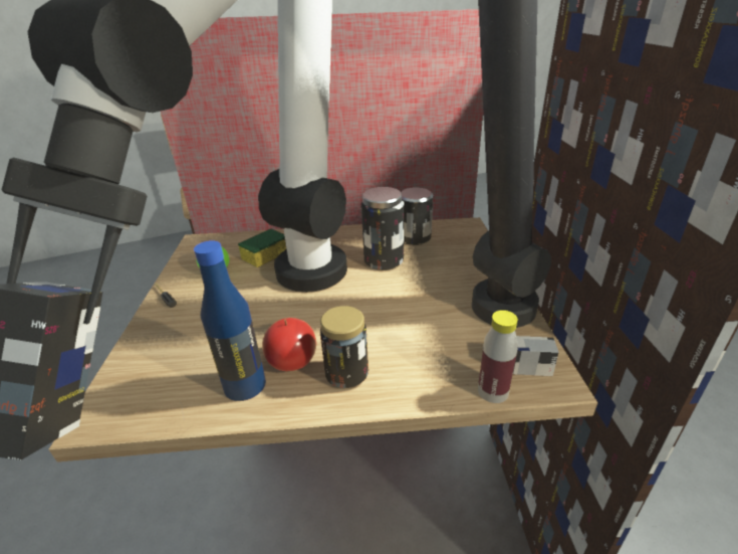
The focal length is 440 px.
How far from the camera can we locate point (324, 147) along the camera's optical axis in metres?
0.755

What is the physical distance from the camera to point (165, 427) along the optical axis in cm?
58.9

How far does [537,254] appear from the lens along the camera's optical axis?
2.178 feet

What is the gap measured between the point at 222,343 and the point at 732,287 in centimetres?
61.8

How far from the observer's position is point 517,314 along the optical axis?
2.315 feet

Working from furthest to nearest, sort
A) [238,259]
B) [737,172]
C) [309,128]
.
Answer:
[238,259] → [309,128] → [737,172]

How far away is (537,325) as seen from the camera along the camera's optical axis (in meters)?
0.729

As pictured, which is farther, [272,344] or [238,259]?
[238,259]

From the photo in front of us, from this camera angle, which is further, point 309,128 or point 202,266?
point 309,128

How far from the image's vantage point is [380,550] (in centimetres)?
124.8

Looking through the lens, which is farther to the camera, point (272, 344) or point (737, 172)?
point (272, 344)

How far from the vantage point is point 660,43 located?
1.920 ft

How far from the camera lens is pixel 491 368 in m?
0.567

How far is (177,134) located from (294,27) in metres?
0.491

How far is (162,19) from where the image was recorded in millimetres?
459

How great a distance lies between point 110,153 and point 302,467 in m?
1.267

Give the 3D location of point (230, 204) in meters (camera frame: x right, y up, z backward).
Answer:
(-0.353, 0.184, -1.122)

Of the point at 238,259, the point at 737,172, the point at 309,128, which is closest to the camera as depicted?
the point at 737,172

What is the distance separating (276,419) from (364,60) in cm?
76.9

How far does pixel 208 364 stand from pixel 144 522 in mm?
998

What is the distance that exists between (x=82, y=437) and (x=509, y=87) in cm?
69.6

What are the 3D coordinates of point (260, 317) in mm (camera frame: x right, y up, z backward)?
(-191, -71, -780)

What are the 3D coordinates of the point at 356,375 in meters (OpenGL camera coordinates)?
(-0.017, -0.138, -0.617)
